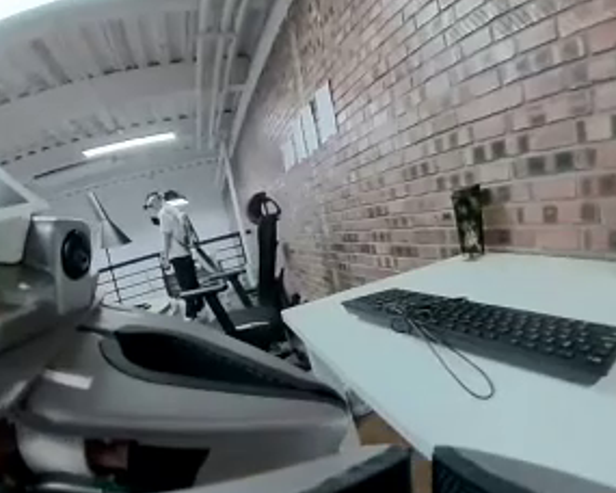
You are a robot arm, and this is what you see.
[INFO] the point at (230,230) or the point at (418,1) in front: the point at (418,1)
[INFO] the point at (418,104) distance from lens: 1.03 metres
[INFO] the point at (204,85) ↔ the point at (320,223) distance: 2.44 metres
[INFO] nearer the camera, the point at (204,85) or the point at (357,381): the point at (357,381)
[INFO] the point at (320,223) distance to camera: 2.24 metres
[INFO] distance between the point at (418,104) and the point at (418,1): 0.35 metres
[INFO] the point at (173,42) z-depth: 3.25 metres
